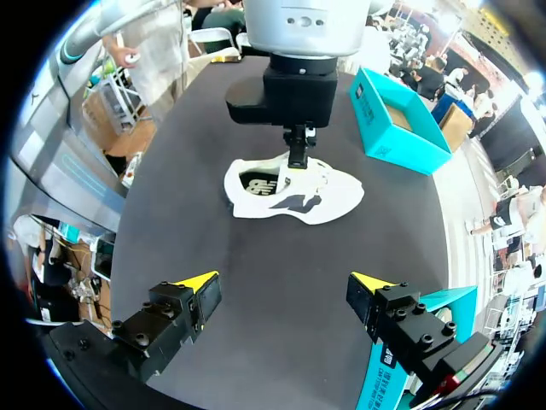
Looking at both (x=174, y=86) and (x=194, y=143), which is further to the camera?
(x=174, y=86)

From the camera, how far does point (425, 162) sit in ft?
1.446

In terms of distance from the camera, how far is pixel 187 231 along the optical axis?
0.338 m

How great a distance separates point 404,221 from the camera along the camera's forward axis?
0.417 meters

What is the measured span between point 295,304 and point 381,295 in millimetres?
290

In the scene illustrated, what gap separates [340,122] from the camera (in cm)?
51.2

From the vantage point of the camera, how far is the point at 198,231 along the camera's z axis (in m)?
0.342

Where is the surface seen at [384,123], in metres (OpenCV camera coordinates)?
(0.256, -0.223, 0.373)

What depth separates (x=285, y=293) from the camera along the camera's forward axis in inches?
12.73

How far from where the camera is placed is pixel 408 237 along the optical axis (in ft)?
1.315

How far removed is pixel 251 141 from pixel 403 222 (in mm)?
462

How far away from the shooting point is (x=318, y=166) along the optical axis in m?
0.326

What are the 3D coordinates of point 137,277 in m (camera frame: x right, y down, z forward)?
(-0.330, 0.151, 0.281)

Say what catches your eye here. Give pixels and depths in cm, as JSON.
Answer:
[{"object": "shoe", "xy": [299, 198], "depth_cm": 30.7}]

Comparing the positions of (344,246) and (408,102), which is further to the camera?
(408,102)

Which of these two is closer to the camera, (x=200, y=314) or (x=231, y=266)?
(x=200, y=314)

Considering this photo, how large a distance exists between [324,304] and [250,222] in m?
0.228

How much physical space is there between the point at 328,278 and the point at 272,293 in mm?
116
